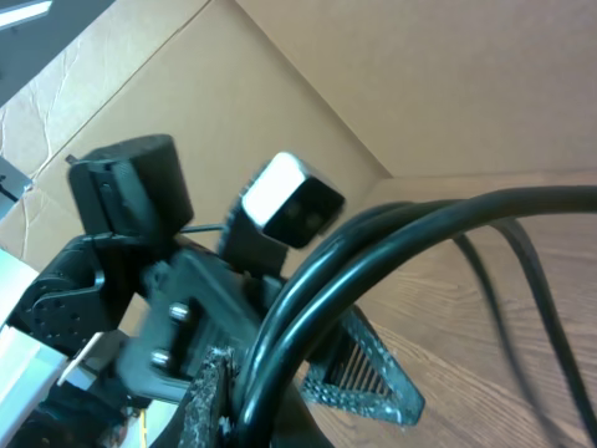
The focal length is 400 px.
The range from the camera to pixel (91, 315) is 26 centimetres.
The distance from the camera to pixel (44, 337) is 27 centimetres.
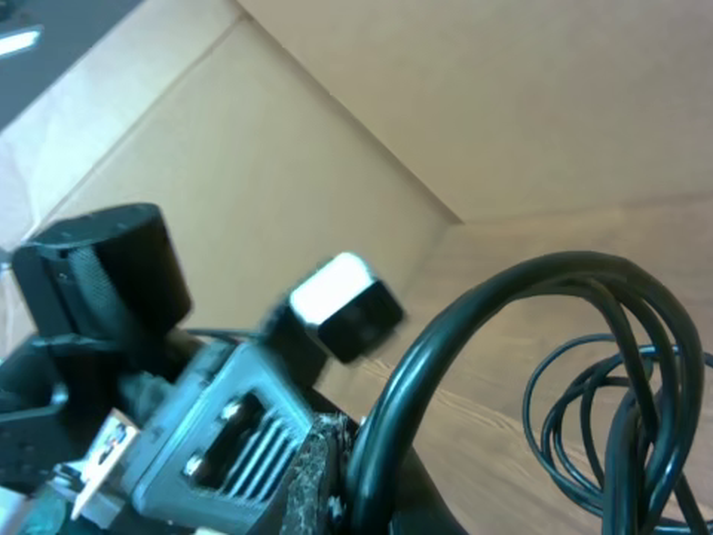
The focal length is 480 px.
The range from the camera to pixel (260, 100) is 102 centimetres.
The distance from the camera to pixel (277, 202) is 103 centimetres.
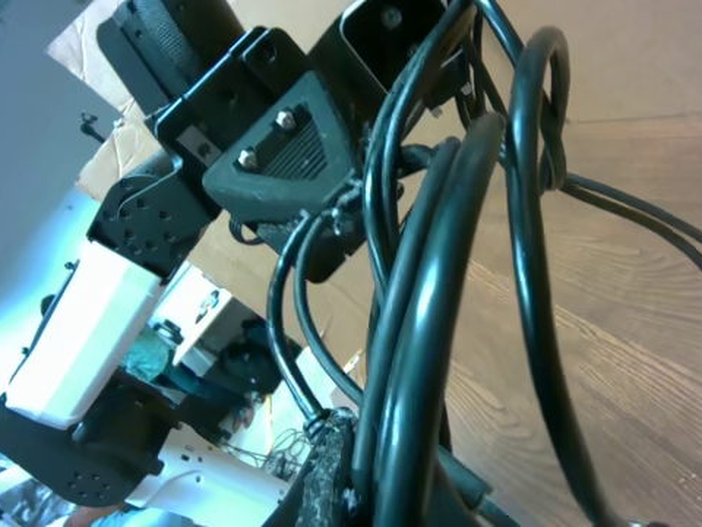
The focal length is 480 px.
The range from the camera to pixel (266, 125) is 19 centimetres.
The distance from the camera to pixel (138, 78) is 26 centimetres.
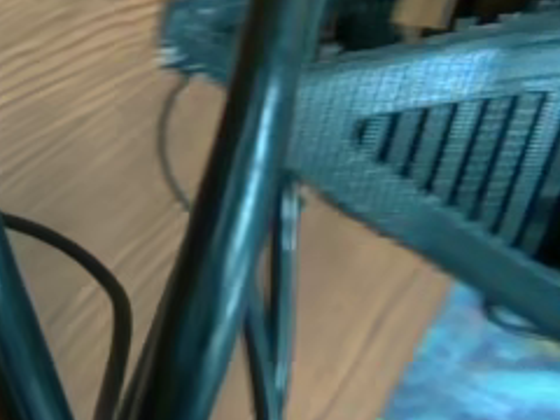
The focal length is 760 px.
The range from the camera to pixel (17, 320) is 6 centimetres.
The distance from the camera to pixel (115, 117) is 56 centimetres.
